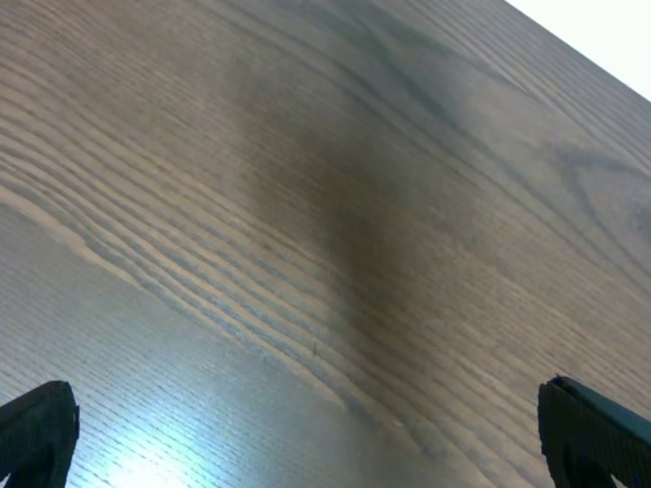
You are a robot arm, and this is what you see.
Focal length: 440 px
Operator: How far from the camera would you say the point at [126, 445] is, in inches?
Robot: 10.6 inches
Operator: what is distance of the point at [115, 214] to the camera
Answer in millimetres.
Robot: 288 millimetres
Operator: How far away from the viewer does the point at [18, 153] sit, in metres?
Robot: 0.282 metres
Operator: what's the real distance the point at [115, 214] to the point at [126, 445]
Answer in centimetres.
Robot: 14.5 centimetres
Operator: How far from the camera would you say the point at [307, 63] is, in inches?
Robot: 13.0 inches
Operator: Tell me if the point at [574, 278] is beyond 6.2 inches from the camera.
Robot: Yes
